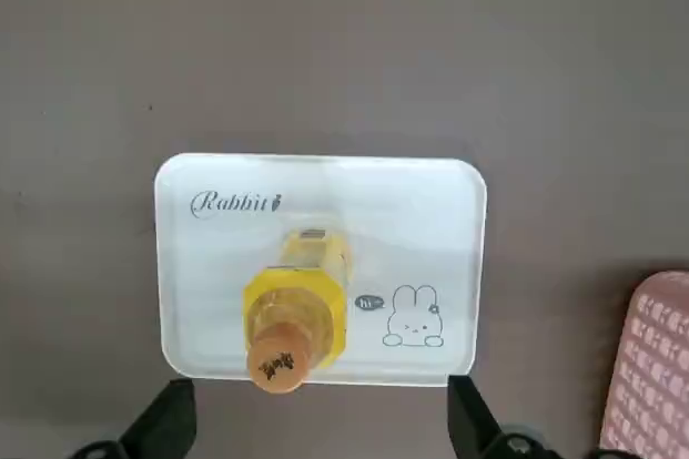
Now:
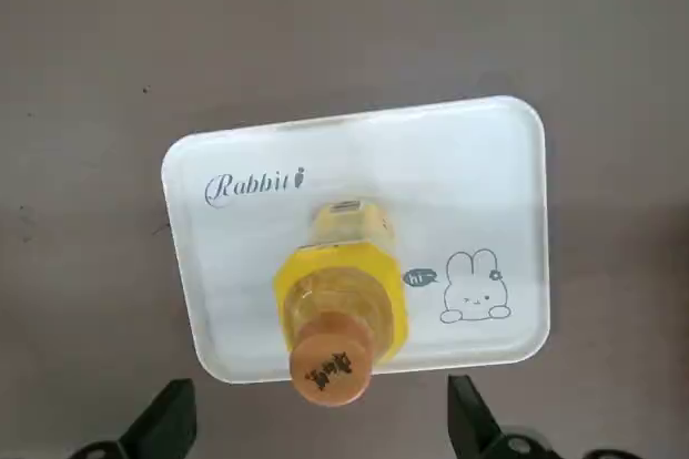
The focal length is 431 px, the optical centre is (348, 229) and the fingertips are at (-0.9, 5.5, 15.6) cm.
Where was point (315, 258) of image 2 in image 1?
[278, 278]
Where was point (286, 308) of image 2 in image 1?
[250, 315]
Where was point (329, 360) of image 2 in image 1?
[278, 357]
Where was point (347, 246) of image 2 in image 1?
[305, 272]
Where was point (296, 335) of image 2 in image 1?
[255, 337]
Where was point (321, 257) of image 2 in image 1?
[283, 277]
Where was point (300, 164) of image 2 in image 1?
[278, 192]
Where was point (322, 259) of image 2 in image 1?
[283, 279]
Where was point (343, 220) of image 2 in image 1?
[308, 246]
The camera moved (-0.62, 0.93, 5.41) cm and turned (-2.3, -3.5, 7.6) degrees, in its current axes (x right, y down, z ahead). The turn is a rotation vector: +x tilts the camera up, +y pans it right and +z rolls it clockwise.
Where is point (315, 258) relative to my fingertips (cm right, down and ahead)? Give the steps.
Match in image 1: (278, 278)
Lens distortion: small
Corrected for the turn = (278, 278) rotated by (2.3, 3.5, -7.6) degrees = (311, 267)
Disparity in y = 267 - 258 = 9 px, too small to triangulate
Estimated depth ≈ 19.1 cm
Right of the camera = (x - centre x) · depth / focal length = (315 - 348) · 19.1 / 431 = -1.5 cm
Down from the camera = (y - centre y) · depth / focal length = (258 - 229) · 19.1 / 431 = 1.3 cm
Offset = (right, down, depth) - fingertips = (-1.5, 1.3, 19.1) - (-0.9, 5.5, 15.6) = (-0.6, -4.2, 3.5) cm
If I closed now, would that point be between the fingertips? no
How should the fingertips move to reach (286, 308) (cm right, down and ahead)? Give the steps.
Match in image 1: (250, 315)
Lens distortion: small
Corrected for the turn = (250, 315) rotated by (2.3, 3.5, -7.6) degrees = (289, 307)
Disparity in x = 289 - 286 = 3 px, too small to triangulate
Estimated depth ≈ 18.5 cm
Right of the camera = (x - centre x) · depth / focal length = (286 - 348) · 18.5 / 431 = -2.7 cm
Down from the camera = (y - centre y) · depth / focal length = (308 - 229) · 18.5 / 431 = 3.4 cm
Offset = (right, down, depth) - fingertips = (-2.7, 3.4, 18.5) - (-0.9, 5.5, 15.6) = (-1.8, -2.1, 2.9) cm
If I closed now, would that point be between the fingertips? no
